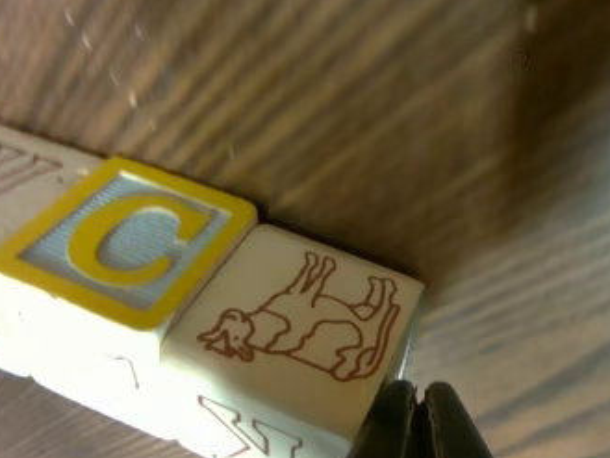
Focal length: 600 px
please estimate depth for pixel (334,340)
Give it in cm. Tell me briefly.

Measured from the camera, pixel (334,340) is 9.2 centimeters away.

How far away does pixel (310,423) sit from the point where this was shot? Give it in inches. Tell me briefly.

Along the camera's viewing axis, pixel (310,423) is 3.3 inches out.

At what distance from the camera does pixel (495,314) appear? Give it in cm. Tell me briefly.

In this image, the depth of pixel (495,314) is roughly 10.0 centimeters.

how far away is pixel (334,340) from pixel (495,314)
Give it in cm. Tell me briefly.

Straight-line distance, pixel (495,314) to pixel (334,340): 2.9 centimeters.

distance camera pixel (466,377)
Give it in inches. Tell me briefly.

From the viewpoint of this photo, pixel (466,377) is 4.5 inches away.

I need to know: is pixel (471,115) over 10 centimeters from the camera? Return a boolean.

false

